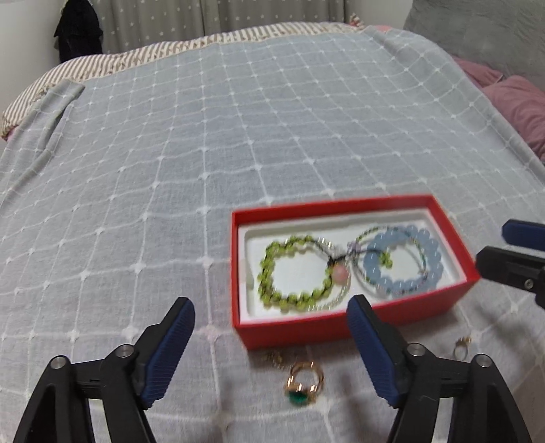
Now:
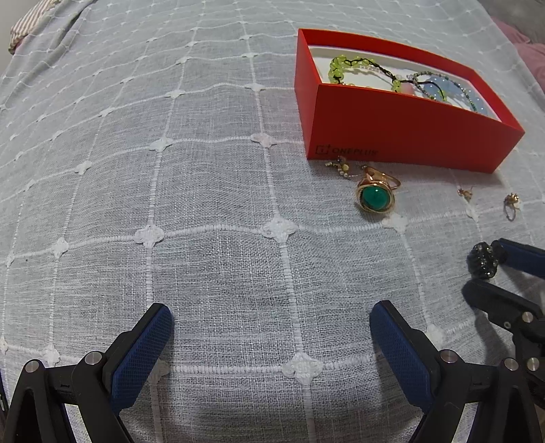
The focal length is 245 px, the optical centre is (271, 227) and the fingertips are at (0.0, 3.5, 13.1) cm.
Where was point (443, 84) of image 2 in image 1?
[390, 239]
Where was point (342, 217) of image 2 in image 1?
[273, 405]
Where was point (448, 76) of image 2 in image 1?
[399, 221]
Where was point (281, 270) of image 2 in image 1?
out of view
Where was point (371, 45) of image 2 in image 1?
[310, 210]
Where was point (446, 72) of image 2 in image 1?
[398, 211]
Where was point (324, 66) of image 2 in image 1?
[258, 256]
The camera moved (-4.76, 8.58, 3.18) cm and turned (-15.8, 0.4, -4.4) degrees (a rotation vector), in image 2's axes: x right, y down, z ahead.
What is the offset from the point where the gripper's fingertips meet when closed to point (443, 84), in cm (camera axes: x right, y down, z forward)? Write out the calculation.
In image 1: (390, 239)
Lens distortion: too large to triangulate
Depth ≈ 13.6 cm
Right of the camera ≈ 13.9 cm
Down from the camera ≈ -11.6 cm
From the fingertips = (right, down, depth) − fingertips = (13.9, -11.6, 13.6) − (0.0, 3.5, 13.1) = (13.9, -15.1, 0.5) cm
If I closed now, would that point be between the fingertips? no
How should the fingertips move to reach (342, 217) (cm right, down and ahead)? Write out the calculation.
In image 1: (273, 405)
Lens distortion: too large to triangulate
Depth ≈ 13.2 cm
Right of the camera = (x − centre x) × depth / focal length = (342 − 271) × 13.2 / 245 = 3.8 cm
Down from the camera = (y − centre y) × depth / focal length = (217 − 227) × 13.2 / 245 = -0.5 cm
From the fingertips = (right, down, depth) − fingertips = (3.8, -0.5, 13.2) − (0.0, 3.5, 13.1) = (3.8, -4.0, 0.1) cm
If I closed now, would that point be between the fingertips? no
